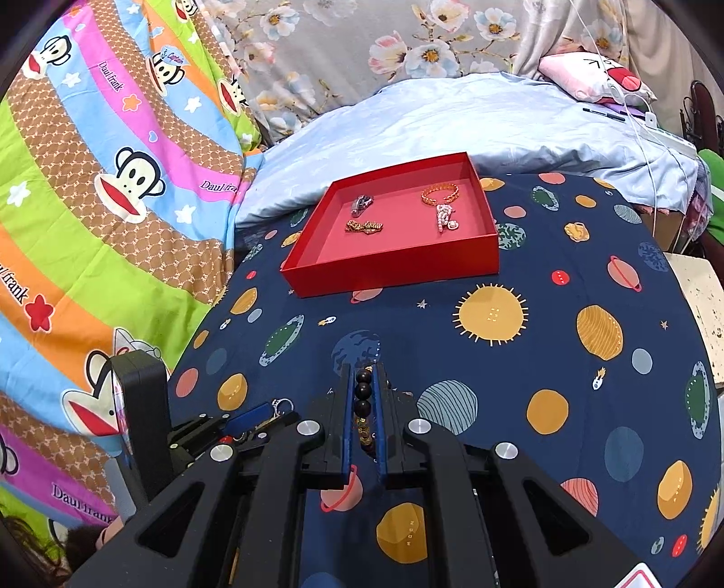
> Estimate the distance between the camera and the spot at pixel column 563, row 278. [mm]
approx. 229mm
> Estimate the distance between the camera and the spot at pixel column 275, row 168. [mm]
approx. 733mm
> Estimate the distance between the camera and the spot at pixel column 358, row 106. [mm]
approx. 949mm
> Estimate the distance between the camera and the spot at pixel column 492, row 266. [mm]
approx. 257mm
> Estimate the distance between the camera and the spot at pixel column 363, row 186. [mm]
approx. 461mm
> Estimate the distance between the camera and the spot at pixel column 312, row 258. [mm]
approx. 384mm
